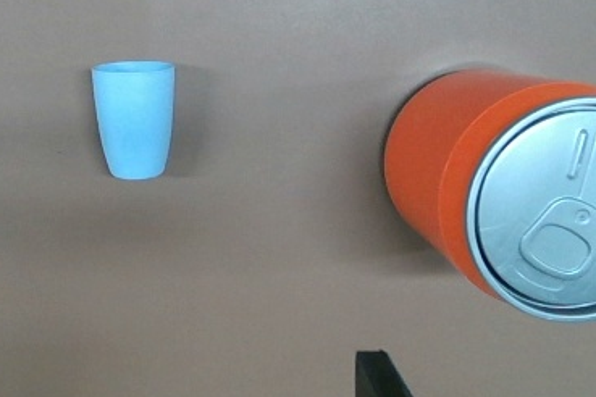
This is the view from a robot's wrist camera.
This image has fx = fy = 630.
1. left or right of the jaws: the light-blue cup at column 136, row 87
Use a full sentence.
Relative to the end effector, the light-blue cup at column 136, row 87 falls on the left.
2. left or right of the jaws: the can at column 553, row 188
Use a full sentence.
Relative to the end effector, the can at column 553, row 188 falls on the right.
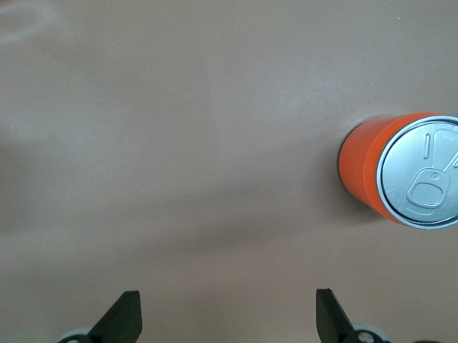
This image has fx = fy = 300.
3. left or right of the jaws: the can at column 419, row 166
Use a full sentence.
Relative to the end effector, the can at column 419, row 166 falls on the right.
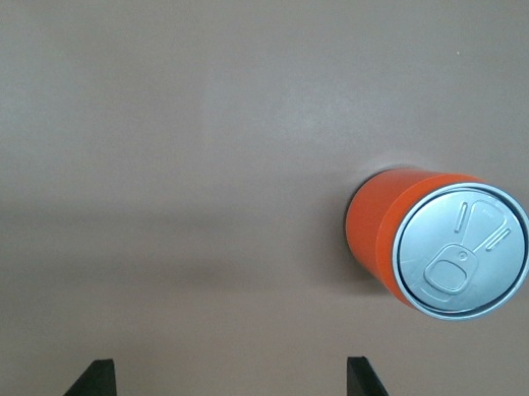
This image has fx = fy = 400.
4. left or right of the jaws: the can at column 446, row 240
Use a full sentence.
Relative to the end effector, the can at column 446, row 240 falls on the right.
